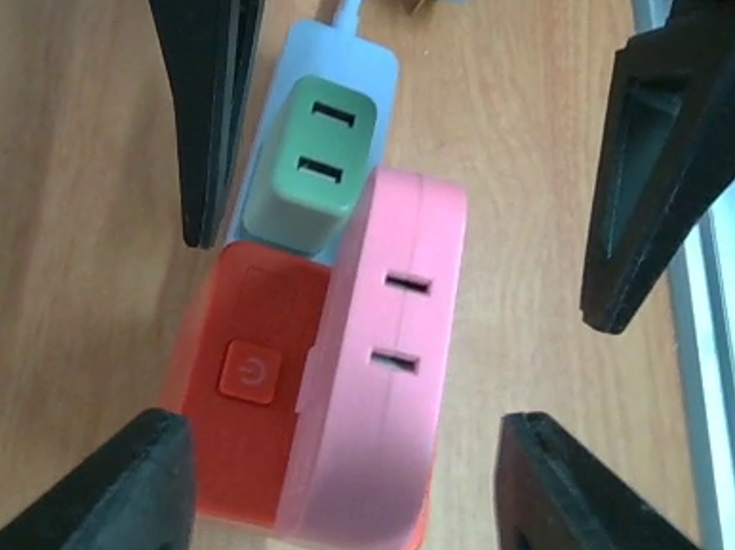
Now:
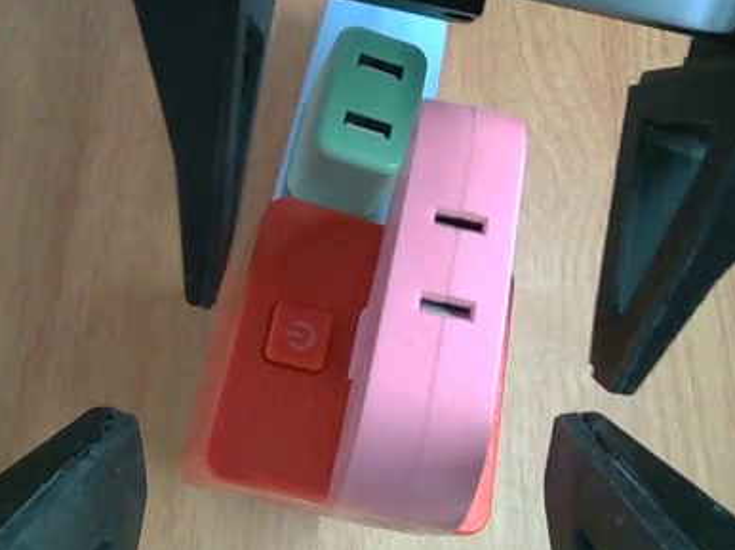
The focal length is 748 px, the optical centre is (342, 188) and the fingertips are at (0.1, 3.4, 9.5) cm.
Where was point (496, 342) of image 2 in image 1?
[436, 391]
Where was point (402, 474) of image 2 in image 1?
[353, 499]
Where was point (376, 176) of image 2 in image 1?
[327, 217]
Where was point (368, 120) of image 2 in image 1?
[320, 165]
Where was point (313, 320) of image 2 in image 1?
[264, 357]
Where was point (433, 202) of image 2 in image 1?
[384, 263]
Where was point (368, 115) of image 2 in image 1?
[320, 160]
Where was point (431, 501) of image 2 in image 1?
[378, 524]
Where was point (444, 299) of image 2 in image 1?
[393, 353]
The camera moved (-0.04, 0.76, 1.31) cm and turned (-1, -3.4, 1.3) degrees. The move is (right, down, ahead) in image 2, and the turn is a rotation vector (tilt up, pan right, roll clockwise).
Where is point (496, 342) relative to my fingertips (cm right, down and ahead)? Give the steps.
In image 1: (436, 391)
Lens distortion: small
Corrected for the turn = (436, 391) rotated by (1, 3.4, -1.3) degrees = (485, 376)
Disparity in y = 376 - 342 = 34 px
Pixels from centre = 376 - 188 = 188 px
Depth = (focal length × move down - pixels from centre × move ahead) / disparity = (748 × 0.76 - 188 × 1.31) / 34 = (568.48 - 246.28) / 34 = 322.2 / 34 = 9.5 cm
Right of the camera = (x - centre x) × depth / focal length = (496 - 342) × 9.5 / 748 = 2.0 cm
Down from the camera = (y - centre y) × depth / focal length = (342 - 188) × 9.5 / 748 = 2.0 cm
From the fingertips = (right, down, depth) - fingertips = (2.0, 2.0, 9.5) - (0.1, 3.4, 9.5) = (1.9, -1.4, 0.0) cm
Between the fingers? maybe
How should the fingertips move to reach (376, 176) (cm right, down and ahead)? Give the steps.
In image 1: (327, 217)
Lens distortion: small
Corrected for the turn = (327, 217) rotated by (1, 3.4, -1.3) degrees = (372, 204)
Disparity in y = 204 - 176 = 28 px
Pixels from centre = 204 - 188 = 16 px
Depth = (focal length × move down - pixels from centre × move ahead) / disparity = (748 × 0.76 - 16 × 1.31) / 28 = (568.48 - 20.96) / 28 = 547.52 / 28 = 19.6 cm
Right of the camera = (x - centre x) × depth / focal length = (376 - 342) × 19.6 / 748 = 0.9 cm
Down from the camera = (y - centre y) × depth / focal length = (176 - 188) × 19.6 / 748 = -0.3 cm
From the fingertips = (right, down, depth) - fingertips = (0.9, -0.3, 19.6) - (0.1, 3.4, 9.5) = (0.8, -3.7, 10.1) cm
Between the fingers? no
